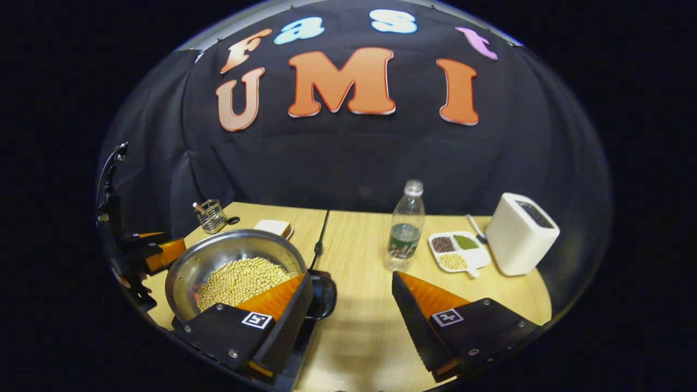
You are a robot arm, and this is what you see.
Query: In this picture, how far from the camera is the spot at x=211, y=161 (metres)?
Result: 0.700
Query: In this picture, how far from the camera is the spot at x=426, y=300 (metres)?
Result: 0.090
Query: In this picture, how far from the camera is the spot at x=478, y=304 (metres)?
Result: 0.066
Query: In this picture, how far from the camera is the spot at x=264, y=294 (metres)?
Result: 0.101
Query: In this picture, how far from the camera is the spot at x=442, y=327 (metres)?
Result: 0.057
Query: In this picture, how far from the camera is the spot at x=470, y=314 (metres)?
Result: 0.059
